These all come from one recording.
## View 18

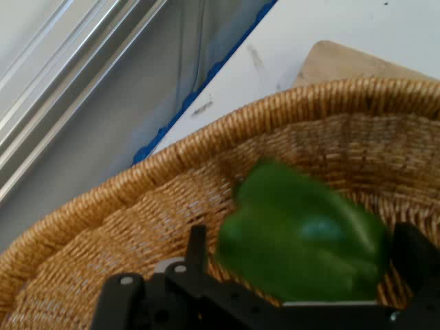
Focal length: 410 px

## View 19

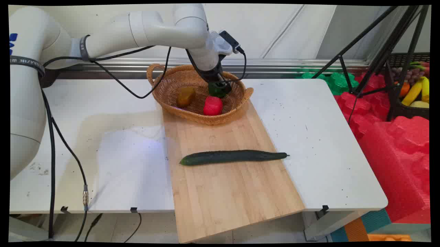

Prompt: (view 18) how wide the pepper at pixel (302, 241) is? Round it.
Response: Approximately 0.07 m.

